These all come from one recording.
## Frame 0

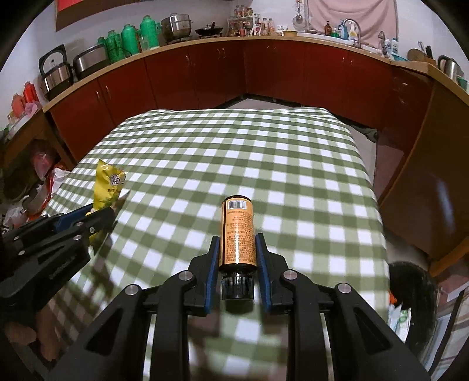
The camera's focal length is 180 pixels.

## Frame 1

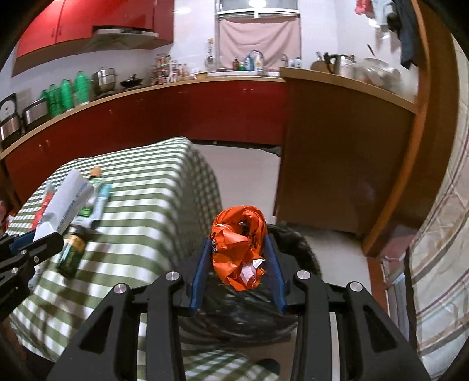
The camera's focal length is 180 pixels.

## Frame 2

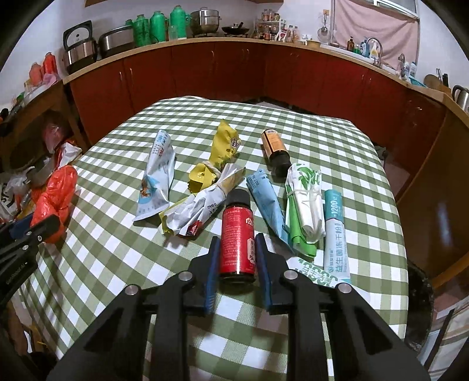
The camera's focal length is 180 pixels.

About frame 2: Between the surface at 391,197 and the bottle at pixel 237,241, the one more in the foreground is the bottle at pixel 237,241.
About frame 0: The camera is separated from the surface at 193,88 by 124.6 cm.
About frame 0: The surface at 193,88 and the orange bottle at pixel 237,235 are 150.1 cm apart.
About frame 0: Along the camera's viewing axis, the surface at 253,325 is 9.4 cm out.
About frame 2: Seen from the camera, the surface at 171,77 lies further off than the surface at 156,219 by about 83.3 cm.
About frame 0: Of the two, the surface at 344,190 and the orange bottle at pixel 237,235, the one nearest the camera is the orange bottle at pixel 237,235.
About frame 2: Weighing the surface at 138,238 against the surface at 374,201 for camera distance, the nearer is the surface at 138,238.
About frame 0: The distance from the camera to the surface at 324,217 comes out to 14.3 cm.
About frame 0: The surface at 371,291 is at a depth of 9.5 cm.
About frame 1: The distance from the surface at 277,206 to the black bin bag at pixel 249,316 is 64.7 cm.
